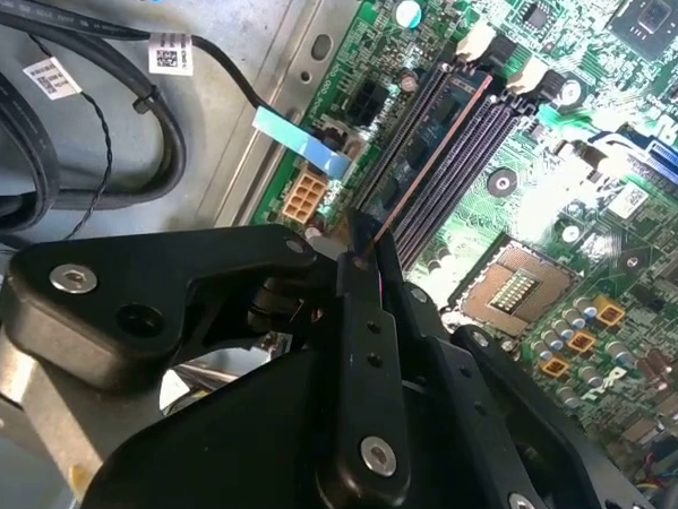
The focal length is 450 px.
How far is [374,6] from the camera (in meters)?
0.14

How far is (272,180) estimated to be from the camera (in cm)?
17.6

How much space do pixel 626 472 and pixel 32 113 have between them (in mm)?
315

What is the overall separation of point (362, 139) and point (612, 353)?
167 millimetres

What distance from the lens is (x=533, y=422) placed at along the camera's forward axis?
3.64 inches

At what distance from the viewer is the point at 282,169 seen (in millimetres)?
173

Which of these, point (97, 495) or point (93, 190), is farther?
point (93, 190)

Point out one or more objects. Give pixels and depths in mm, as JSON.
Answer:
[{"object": "ram", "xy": [414, 146], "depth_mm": 163}]

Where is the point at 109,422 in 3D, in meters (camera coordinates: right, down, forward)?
(-0.033, 0.024, 0.064)

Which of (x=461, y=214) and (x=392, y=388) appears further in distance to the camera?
(x=461, y=214)

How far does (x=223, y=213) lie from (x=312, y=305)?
9.4 centimetres

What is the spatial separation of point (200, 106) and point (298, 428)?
0.14 meters

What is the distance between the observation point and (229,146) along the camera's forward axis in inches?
7.13

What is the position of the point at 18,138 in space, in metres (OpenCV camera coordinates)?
(-0.103, -0.037, 0.144)

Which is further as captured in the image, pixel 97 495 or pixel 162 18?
pixel 162 18

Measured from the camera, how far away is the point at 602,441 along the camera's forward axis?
25.1 cm

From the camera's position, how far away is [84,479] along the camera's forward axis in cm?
6.0

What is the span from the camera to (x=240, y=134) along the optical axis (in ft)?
0.59
